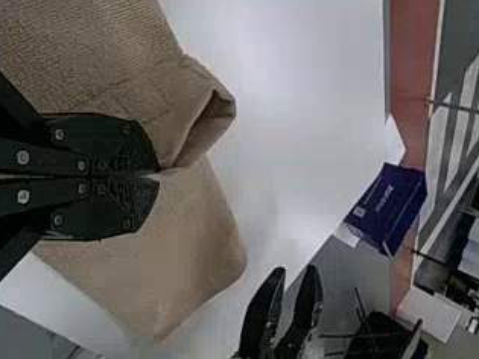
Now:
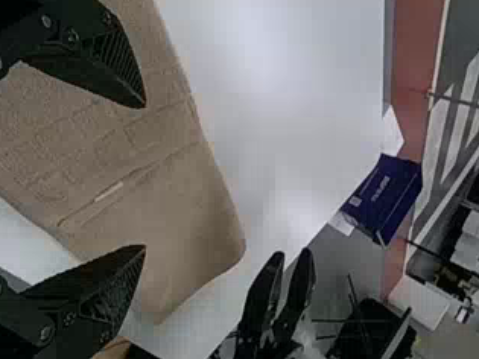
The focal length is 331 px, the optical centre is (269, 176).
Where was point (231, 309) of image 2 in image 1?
[230, 329]
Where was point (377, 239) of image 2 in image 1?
[384, 250]
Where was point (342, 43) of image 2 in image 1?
[341, 46]
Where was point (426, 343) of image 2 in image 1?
[439, 356]
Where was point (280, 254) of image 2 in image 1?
[281, 270]
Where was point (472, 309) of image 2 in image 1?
out of view
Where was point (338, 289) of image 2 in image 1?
[345, 303]
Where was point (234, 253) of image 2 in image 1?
[234, 269]
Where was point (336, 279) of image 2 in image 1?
[343, 292]
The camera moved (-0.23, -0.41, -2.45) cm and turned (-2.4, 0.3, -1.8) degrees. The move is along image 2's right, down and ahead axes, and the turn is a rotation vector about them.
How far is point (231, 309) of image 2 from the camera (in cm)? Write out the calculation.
In image 1: (230, 329)
Lens distortion: small
Corrected for the turn = (230, 329) rotated by (2.4, -0.3, 1.8) degrees = (224, 311)
Disparity in x = 224 - 231 = -7 px, too small to triangulate
Depth ≈ 56.1 cm
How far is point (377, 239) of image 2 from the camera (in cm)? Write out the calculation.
In image 1: (384, 250)
Lens distortion: small
Corrected for the turn = (384, 250) rotated by (2.4, -0.3, 1.8) degrees = (379, 239)
Disparity in x = 379 - 377 = 2 px, too small to triangulate
Depth ≈ 210.8 cm
